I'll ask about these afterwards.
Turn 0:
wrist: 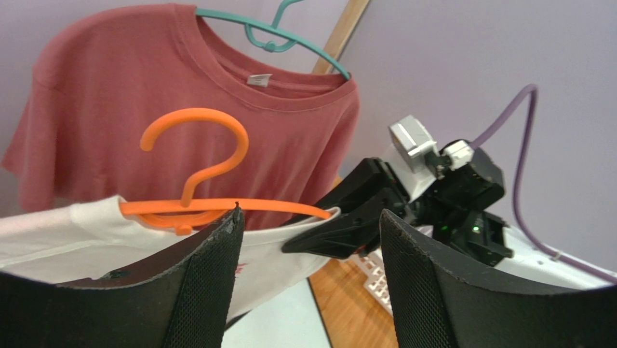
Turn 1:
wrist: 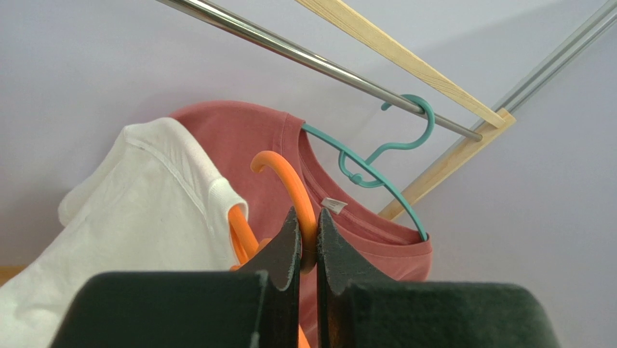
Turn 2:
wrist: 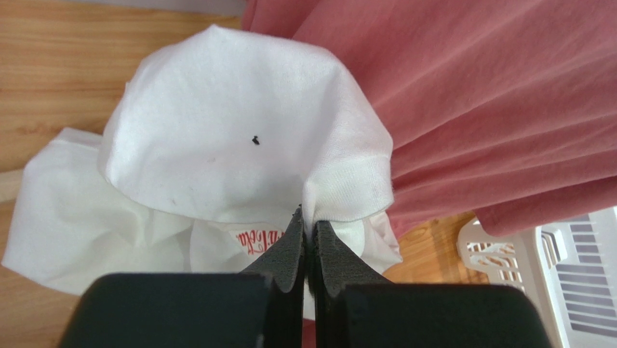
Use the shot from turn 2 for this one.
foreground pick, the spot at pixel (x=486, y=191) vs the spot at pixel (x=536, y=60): The spot at pixel (x=536, y=60).
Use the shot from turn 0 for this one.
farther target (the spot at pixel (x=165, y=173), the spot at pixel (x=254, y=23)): The spot at pixel (x=165, y=173).
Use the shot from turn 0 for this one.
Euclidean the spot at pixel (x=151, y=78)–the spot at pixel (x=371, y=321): 649 mm.
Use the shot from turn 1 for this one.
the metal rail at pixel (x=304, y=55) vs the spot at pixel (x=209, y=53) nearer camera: The metal rail at pixel (x=304, y=55).
